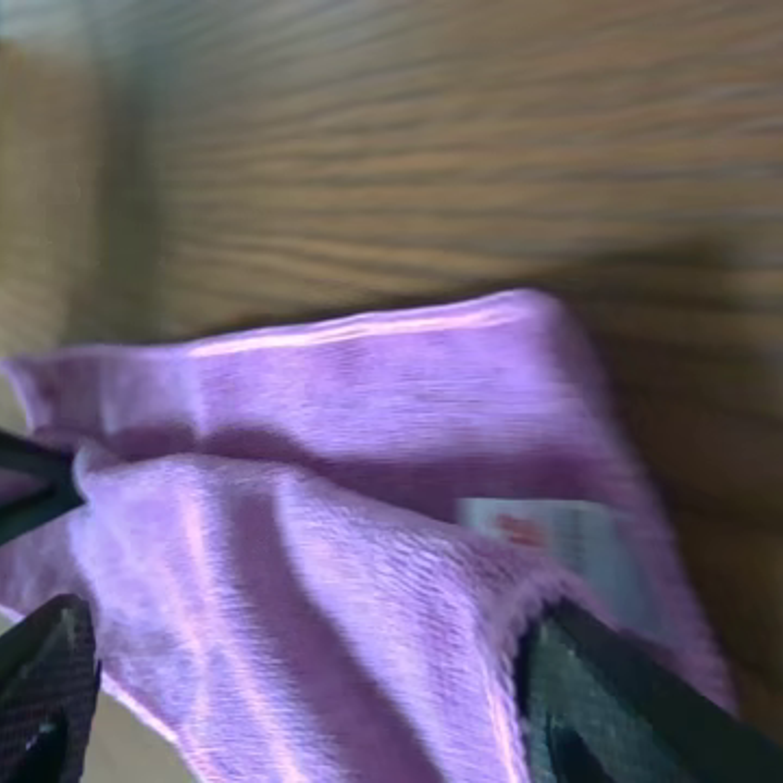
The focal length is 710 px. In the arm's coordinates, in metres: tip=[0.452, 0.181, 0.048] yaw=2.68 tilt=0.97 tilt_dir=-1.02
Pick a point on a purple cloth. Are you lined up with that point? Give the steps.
Purple cloth: pixel (312, 612)
Spot straight below the gripper: (540, 581)
Gap right in the picture ≈ -0.055 m
Gap up in the picture ≈ -0.017 m
Picture right, in the arm's axes = (cos(yaw), sin(yaw)) = (cos(2.68), sin(2.68)) = (-0.895, 0.445)
Picture up, in the arm's axes = (-sin(yaw), cos(yaw)) = (-0.445, -0.895)
Move = gap right * picture right + gap up * picture up = -0.055 * (-0.895, 0.445) + (-0.017) * (-0.445, -0.895) = (0.057, -0.009) m
Goal = tip + move = (0.452, 0.181) + (0.057, -0.009) = (0.509, 0.172) m
Distance to move = sqrt(0.057^2 + (-0.009)^2) = 0.058 m
Lined up (within 0.02 m)? 0.058 >= 0.02, so no
